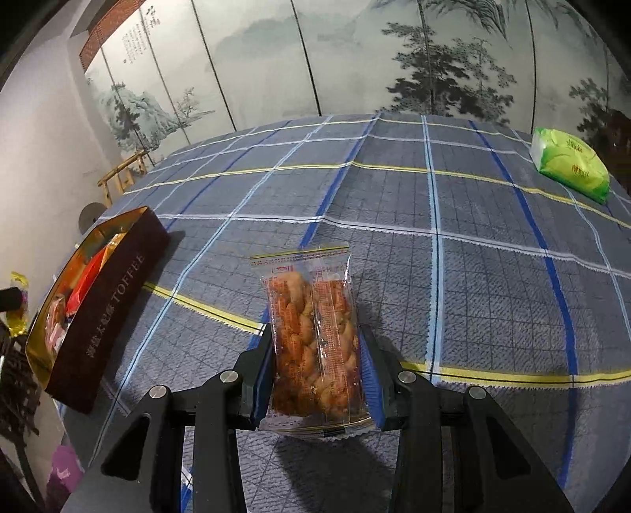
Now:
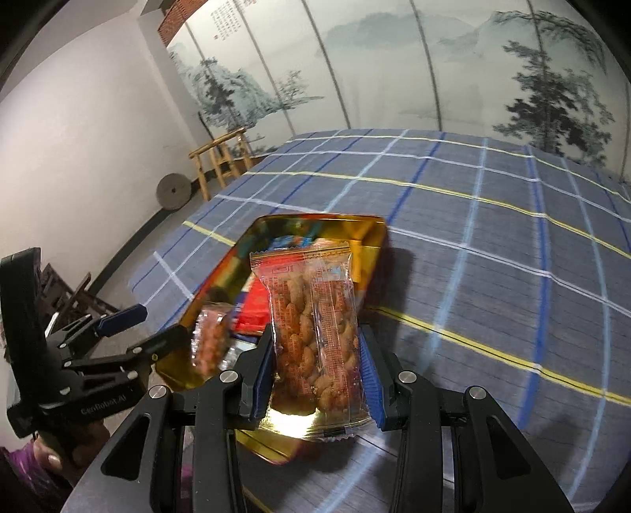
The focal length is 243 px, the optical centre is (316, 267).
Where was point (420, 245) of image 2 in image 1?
[195, 225]
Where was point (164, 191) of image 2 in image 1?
[86, 220]
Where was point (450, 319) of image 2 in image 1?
[187, 286]
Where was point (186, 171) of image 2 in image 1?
[105, 199]
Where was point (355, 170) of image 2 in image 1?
[190, 173]
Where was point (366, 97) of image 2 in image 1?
[251, 105]
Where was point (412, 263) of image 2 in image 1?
[181, 242]
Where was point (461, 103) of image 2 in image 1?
[341, 95]
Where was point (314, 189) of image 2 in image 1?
[154, 198]
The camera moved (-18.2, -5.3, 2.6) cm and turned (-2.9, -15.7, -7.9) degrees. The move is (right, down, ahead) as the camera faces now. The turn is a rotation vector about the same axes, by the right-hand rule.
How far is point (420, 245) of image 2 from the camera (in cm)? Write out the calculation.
Match in image 1: (195, 225)
Lens distortion: too large to triangulate
Depth by eye: about 26.5 cm
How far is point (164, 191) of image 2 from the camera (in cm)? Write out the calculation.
Match in image 1: (86, 220)
Lens distortion: too large to triangulate
Depth by eye: about 249.5 cm
